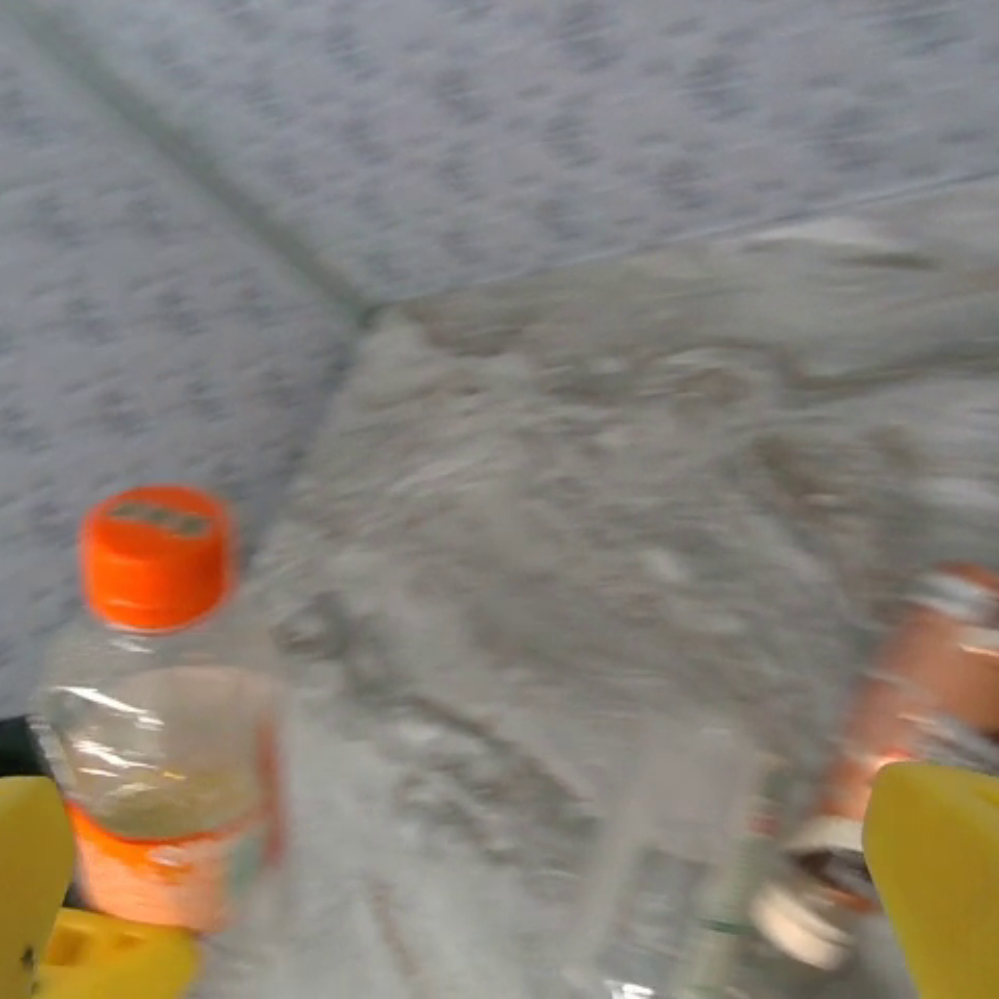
Would the camera flash's light be weaker by the time it reached the brown bottle near (956, 689) than at the held bottle near (155, 689)?
yes
Would turning the camera to the right make the brown bottle near (956, 689) drift toward the edge of the frame?
no
Of the two upright gridlines in a rule-of-thirds overlay, which one, left or right, is closer to the held bottle near (155, 689)?
left
If the held bottle near (155, 689) were packed so it is in the same image column as the brown bottle near (956, 689), would that mean pushing it left?
no
